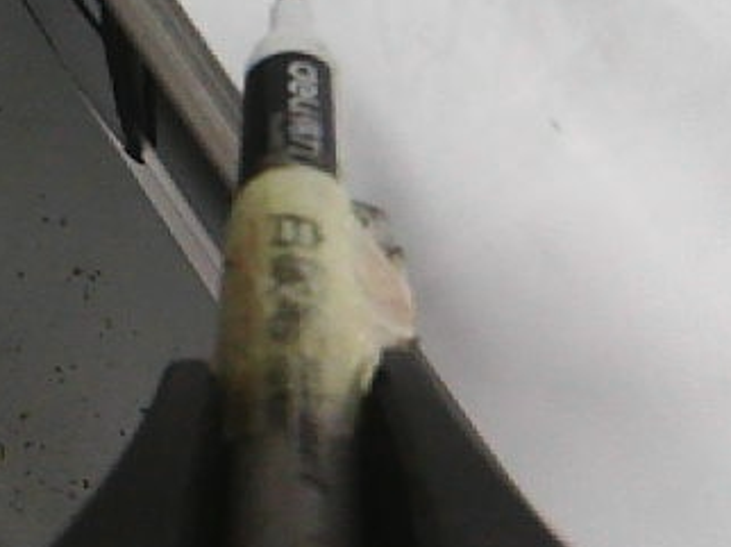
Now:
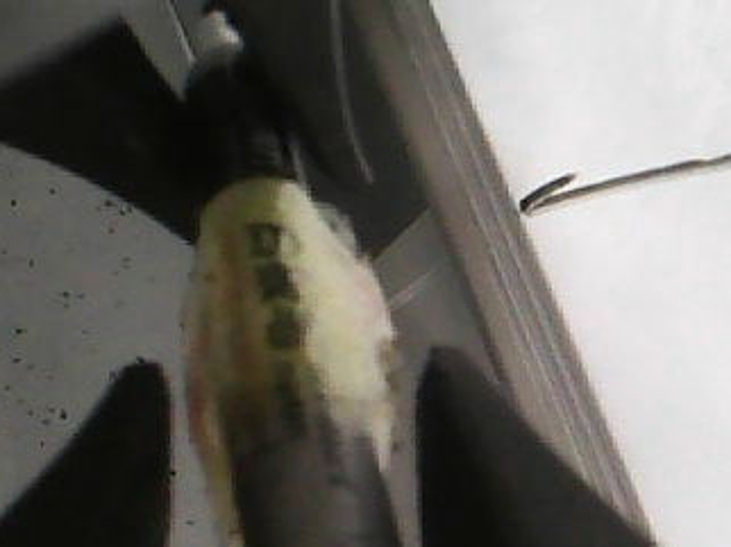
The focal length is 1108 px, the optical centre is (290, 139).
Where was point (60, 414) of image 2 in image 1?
[82, 484]
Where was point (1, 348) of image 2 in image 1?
[10, 437]
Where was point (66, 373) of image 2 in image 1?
[79, 443]
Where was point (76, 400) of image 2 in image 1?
[95, 466]
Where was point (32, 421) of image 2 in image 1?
[59, 497]
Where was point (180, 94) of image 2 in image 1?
moved
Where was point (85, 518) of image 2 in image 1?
on the gripper
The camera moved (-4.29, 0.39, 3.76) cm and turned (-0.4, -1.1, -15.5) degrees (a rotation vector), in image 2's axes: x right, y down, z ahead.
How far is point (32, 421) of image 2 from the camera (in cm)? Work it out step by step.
Match in image 1: (59, 497)
Lens distortion: small
With the camera's turn undone = (59, 497) rotated by (0.4, 1.1, 15.5) degrees = (-4, 416)
Parallax in x = -4 - 32 = -36 px
Pixels from centre = -4 - 290 = -294 px
Depth = (focal length · move right - pixels from centre · move ahead) / parallax = (1108 · (-4.29) - (-294) · 3.76) / (-36) = (-4753.32 - (-1105.44)) / (-36) = -3647.88 / (-36) = 101.3 cm
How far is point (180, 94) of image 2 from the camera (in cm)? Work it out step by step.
Match in image 1: it moved, so can't triangulate
Depth ≈ 16.0 cm
